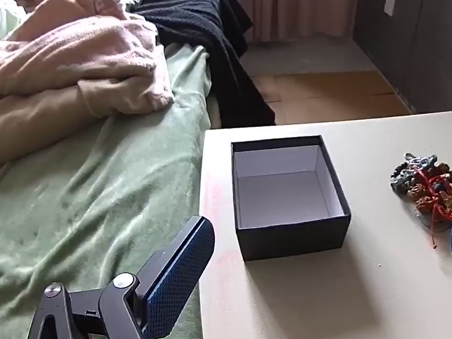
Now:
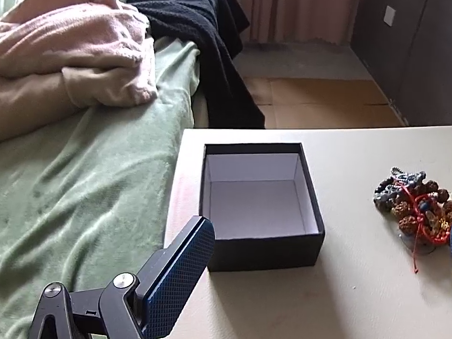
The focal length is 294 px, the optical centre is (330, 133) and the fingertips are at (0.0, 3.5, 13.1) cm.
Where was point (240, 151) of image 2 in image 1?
[264, 147]
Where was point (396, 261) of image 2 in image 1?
[416, 239]
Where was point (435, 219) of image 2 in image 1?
[449, 198]
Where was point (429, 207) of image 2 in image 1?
[442, 187]
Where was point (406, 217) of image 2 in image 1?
[422, 197]
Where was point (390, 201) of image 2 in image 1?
[406, 184]
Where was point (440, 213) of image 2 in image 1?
out of view
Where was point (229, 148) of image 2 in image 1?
[253, 145]
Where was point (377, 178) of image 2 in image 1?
[393, 163]
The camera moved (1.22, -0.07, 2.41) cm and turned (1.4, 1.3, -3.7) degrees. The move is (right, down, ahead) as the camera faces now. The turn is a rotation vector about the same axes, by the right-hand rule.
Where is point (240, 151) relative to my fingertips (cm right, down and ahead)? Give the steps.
In image 1: (264, 147)
Lens distortion: too large to triangulate
Estimated depth ≈ 29.4 cm
Right of the camera ≈ -9.4 cm
Down from the camera ≈ 1.9 cm
Offset = (right, down, depth) − fingertips = (-9.4, 1.9, 29.4) − (0.0, 3.5, 13.1) = (-9.4, -1.6, 16.3) cm
Would the fingertips close on that exact spot? no
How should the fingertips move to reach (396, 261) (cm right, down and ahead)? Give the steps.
In image 1: (416, 239)
Lens distortion: too large to triangulate
Estimated depth ≈ 27.6 cm
Right of the camera ≈ 6.7 cm
Down from the camera ≈ 13.2 cm
Offset = (right, down, depth) − fingertips = (6.7, 13.2, 27.6) − (0.0, 3.5, 13.1) = (6.7, 9.7, 14.5) cm
Would the fingertips close on that exact spot? no
